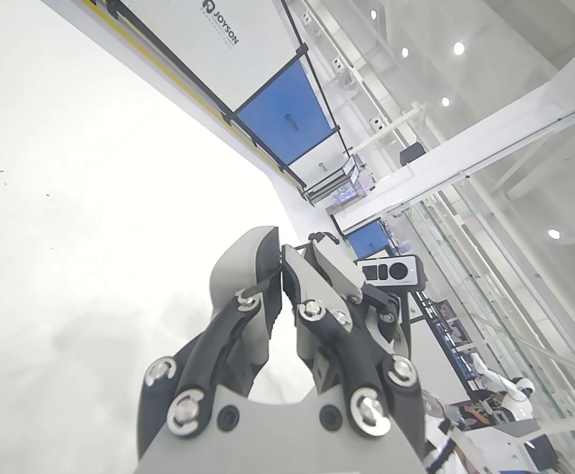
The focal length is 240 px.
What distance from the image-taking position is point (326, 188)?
318.0 cm

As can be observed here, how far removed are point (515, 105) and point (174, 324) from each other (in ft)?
11.917

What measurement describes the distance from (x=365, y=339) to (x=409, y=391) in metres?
0.017

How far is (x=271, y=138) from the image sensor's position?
236.9 centimetres

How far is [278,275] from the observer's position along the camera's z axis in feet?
0.383

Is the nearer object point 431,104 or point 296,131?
point 296,131

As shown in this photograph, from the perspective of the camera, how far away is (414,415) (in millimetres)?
64

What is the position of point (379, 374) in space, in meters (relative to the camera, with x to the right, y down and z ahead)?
(0.027, 0.040, 0.072)

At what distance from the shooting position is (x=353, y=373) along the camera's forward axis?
68 mm

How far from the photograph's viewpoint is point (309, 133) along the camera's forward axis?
8.112ft

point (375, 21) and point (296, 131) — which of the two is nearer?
point (296, 131)

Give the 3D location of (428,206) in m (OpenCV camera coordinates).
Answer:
(2.509, -0.559, 4.433)

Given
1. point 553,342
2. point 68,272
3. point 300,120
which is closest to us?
point 68,272

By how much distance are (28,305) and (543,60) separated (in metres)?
4.324

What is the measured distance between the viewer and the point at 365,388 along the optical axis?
6.4 centimetres

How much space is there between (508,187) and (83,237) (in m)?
5.013

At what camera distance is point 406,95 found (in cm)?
438.8

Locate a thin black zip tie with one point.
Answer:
[259, 287]
